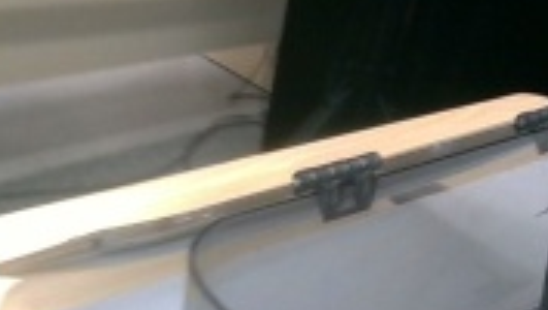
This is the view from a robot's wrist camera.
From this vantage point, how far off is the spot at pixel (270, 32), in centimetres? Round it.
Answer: 184
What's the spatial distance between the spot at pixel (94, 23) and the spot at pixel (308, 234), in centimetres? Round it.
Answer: 137
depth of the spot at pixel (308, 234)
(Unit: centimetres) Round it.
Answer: 19
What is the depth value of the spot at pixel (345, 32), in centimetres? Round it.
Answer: 146
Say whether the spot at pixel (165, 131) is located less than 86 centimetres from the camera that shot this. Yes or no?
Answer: No.
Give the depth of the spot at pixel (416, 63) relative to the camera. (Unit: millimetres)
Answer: 1530
